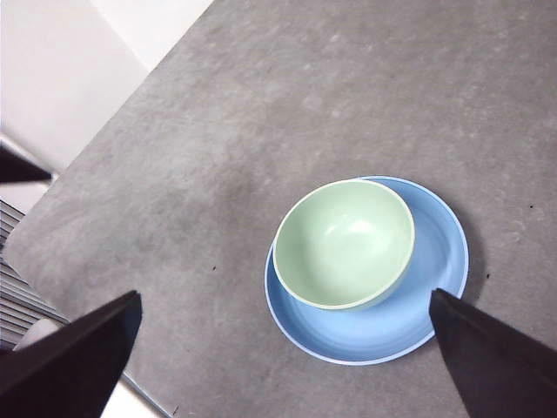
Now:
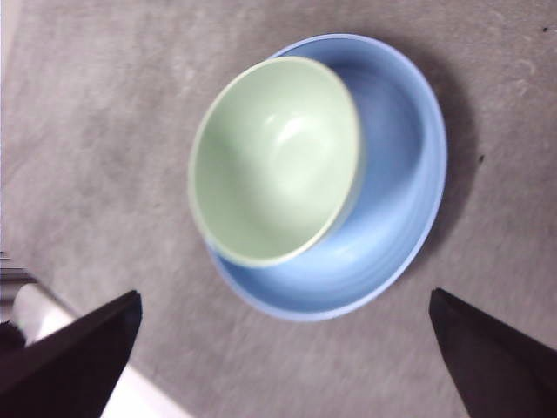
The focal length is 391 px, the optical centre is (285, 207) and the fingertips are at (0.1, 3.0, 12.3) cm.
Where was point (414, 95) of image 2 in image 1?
[445, 224]
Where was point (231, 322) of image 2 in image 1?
[266, 372]
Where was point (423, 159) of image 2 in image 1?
[448, 266]
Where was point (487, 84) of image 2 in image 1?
[493, 230]
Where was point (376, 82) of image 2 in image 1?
[418, 214]
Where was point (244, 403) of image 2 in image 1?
out of view
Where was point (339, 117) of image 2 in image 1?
[395, 229]
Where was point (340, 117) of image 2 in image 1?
[396, 229]
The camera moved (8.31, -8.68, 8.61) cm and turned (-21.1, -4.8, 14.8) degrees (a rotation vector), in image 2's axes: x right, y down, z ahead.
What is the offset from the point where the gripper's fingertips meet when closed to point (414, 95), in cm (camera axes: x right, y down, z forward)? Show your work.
Match in image 1: (445, 224)
Lens distortion: small
Without the rotation = (445, 224) rotated by (21.1, 4.8, -14.8) degrees = (478, 22)
Parallax in y = 22 - 95 = -73 px
Pixels from centre = 22 - 207 = -185 px
Depth = (focal length × move down - pixels from centre × move ahead) / parallax = (391 × (-8.68) - (-185) × 8.61) / (-73) = (-3393.88 - (-1592.85)) / (-73) = -1801.03 / (-73) = 24.7 cm
Right of the camera = (x - centre x) × depth / focal length = (414 - 285) × 24.7 / 391 = 8.1 cm
Down from the camera = (y - centre y) × depth / focal length = (95 - 207) × 24.7 / 391 = -7.1 cm
From the fingertips = (right, down, depth) - fingertips = (8.1, -7.1, 24.7) - (0.1, 3.0, 12.3) = (8.0, -10.1, 12.4) cm
Would closing now pinch that exact spot? no
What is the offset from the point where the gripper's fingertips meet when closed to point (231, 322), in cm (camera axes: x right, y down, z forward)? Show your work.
Match in image 1: (266, 372)
Lens distortion: small
Without the rotation = (266, 372) rotated by (21.1, 4.8, -14.8) degrees = (321, 216)
Parallax in y = 216 - 322 = -106 px
Pixels from centre = 216 - 207 = 9 px
Depth = (focal length × move down - pixels from centre × move ahead) / parallax = (391 × (-8.68) - 9 × 8.61) / (-106) = (-3393.88 - 77.49) / (-106) = -3471.37 / (-106) = 32.7 cm
Right of the camera = (x - centre x) × depth / focal length = (231 - 285) × 32.7 / 391 = -4.5 cm
Down from the camera = (y - centre y) × depth / focal length = (322 - 207) × 32.7 / 391 = 9.6 cm
From the fingertips = (right, down, depth) - fingertips = (-4.5, 9.6, 32.7) - (0.1, 3.0, 12.3) = (-4.6, 6.6, 20.4) cm
Would closing now pinch that exact spot? no
